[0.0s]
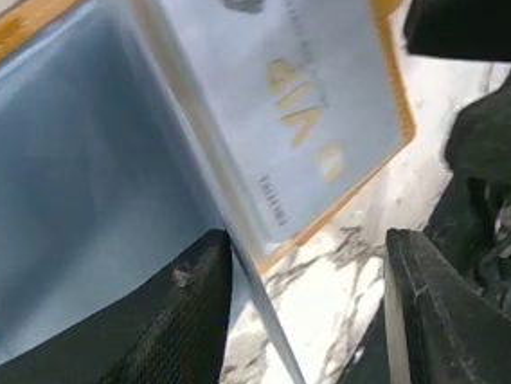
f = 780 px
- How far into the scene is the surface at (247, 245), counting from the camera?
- Close to 213 millimetres.
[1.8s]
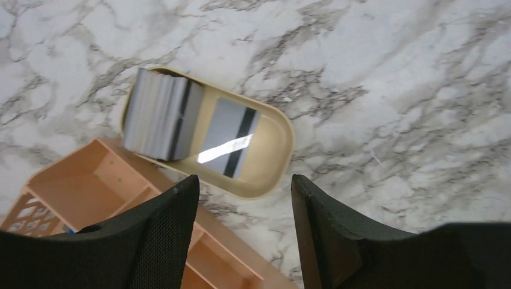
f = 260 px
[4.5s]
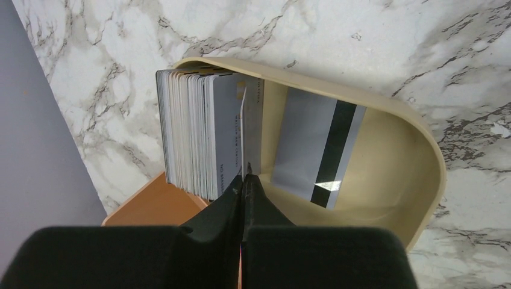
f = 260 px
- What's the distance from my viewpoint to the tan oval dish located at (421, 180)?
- 158 millimetres from the camera.
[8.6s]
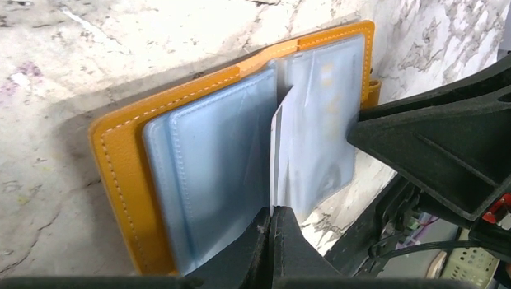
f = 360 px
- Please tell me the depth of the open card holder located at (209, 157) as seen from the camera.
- Estimated at 130 millimetres.
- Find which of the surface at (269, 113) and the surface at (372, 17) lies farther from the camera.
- The surface at (372, 17), by depth.
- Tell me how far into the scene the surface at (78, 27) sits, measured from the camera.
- 102 millimetres or so.
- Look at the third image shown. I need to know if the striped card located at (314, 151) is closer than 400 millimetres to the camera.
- Yes.
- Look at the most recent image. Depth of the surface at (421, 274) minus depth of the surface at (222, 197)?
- The gap is 456 millimetres.
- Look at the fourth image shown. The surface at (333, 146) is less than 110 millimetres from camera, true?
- No.
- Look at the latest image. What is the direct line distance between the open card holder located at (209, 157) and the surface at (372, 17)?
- That's roughly 140 millimetres.
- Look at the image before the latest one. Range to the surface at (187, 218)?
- Around 268 millimetres.
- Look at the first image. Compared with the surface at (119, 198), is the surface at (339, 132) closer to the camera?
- No.
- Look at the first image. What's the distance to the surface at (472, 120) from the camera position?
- The surface at (472, 120) sits about 131 millimetres away.
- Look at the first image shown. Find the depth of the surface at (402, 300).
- Maybe 118 millimetres.
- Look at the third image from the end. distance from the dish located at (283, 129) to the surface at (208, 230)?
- I'd say 141 millimetres.
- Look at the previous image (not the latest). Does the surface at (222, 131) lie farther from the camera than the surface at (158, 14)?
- No.
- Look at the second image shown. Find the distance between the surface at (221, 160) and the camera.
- Looks like 314 millimetres.
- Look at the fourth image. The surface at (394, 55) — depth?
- 247 millimetres.
